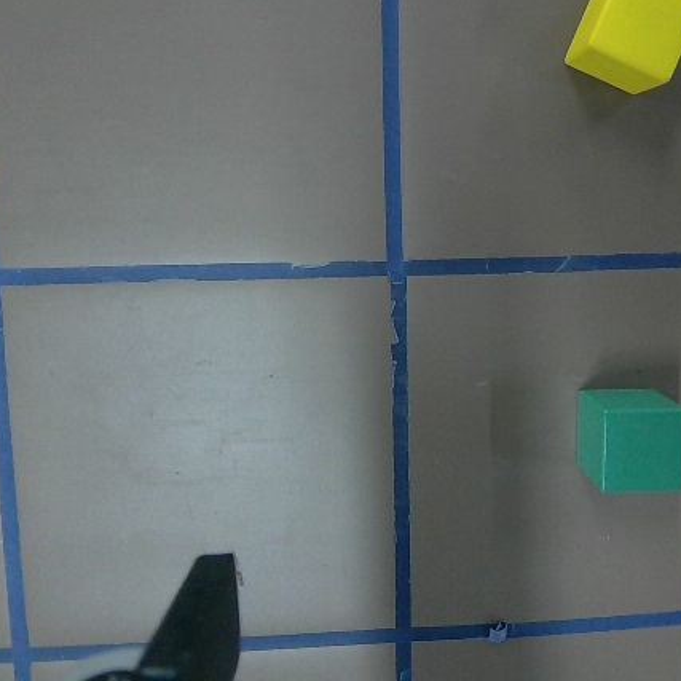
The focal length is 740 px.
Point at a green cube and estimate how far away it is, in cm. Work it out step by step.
Position in the image: (630, 440)
Endpoints: (631, 389), (631, 493)
Span in pixels = 493 − 389 = 104 px
True span ≈ 6.3 cm
Depth = focal length × true span / span in pixels = 740 × 6.3 / 104 = 44.8 cm
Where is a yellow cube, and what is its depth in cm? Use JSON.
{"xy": [637, 23], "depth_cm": 39.3}
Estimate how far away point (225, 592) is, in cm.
13.6
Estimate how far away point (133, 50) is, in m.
0.423
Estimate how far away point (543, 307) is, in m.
0.459
